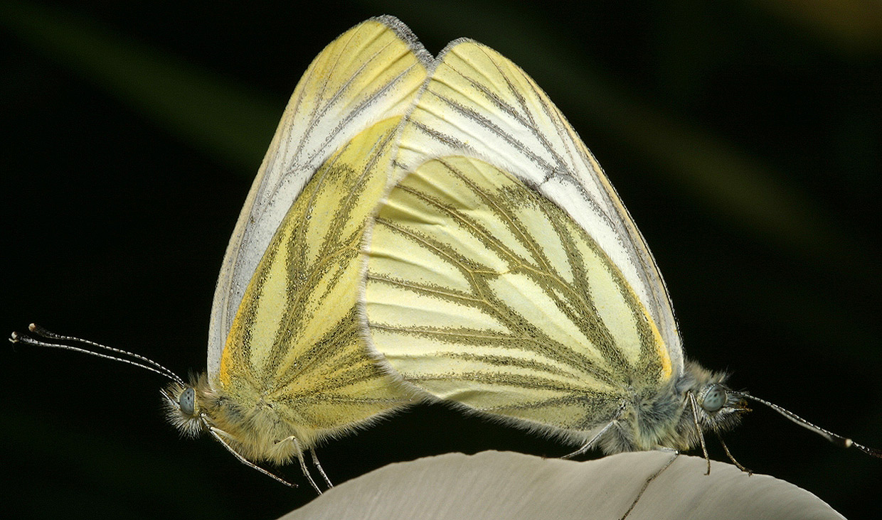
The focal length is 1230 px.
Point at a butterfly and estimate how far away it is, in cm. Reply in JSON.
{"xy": [301, 267], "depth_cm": 6.6}
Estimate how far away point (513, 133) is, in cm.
6.6
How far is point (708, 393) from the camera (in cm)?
6.1
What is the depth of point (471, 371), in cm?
6.5
